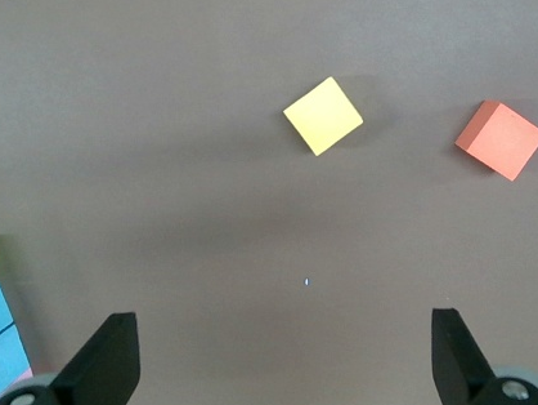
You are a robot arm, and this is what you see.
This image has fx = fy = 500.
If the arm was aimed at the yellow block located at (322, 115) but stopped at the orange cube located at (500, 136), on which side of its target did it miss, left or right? right
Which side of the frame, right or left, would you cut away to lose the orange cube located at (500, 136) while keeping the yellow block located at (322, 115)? right
